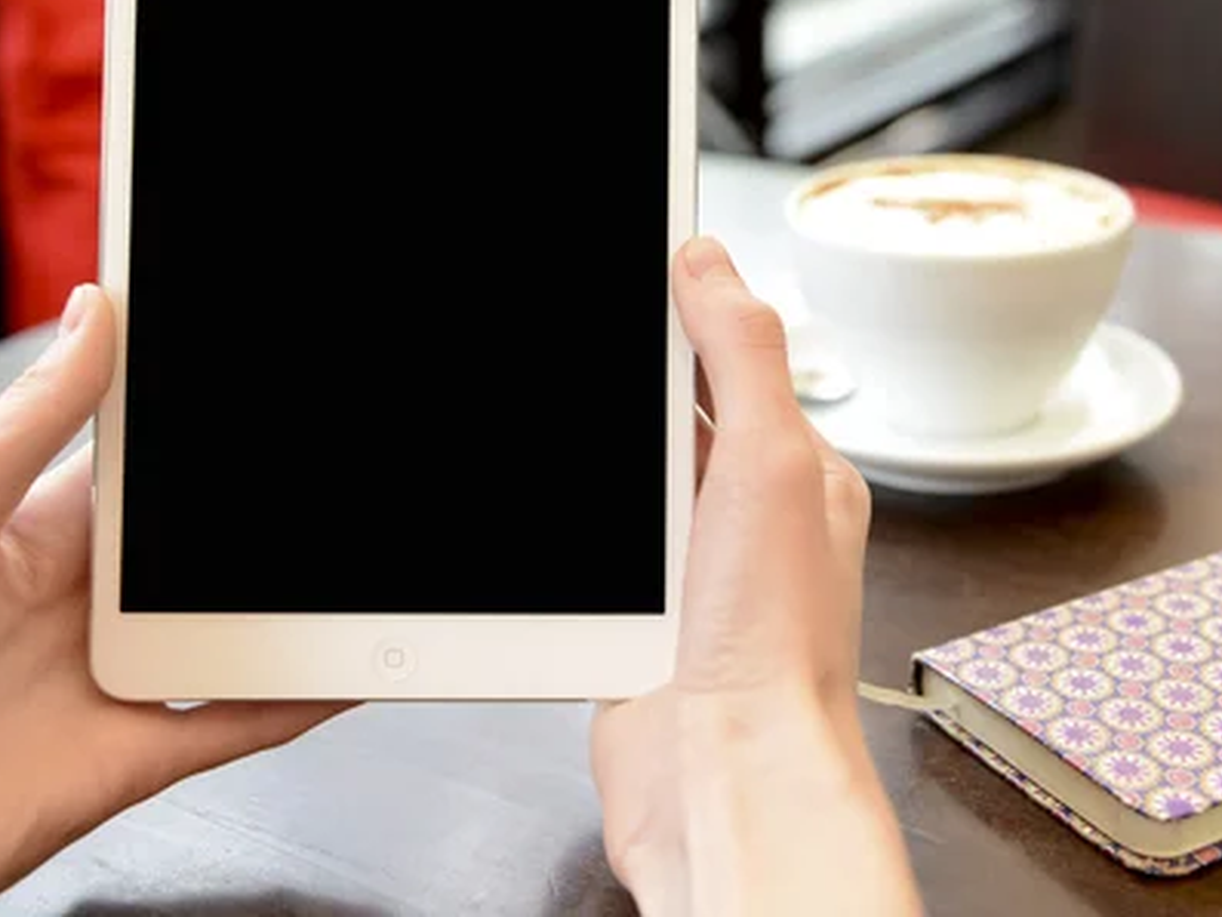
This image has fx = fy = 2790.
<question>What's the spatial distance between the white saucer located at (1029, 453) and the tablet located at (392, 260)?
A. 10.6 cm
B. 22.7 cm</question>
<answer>B.</answer>
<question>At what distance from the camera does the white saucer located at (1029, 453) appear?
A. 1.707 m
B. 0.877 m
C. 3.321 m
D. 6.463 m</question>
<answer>B.</answer>
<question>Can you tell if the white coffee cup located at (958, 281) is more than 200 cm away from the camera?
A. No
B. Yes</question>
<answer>A.</answer>
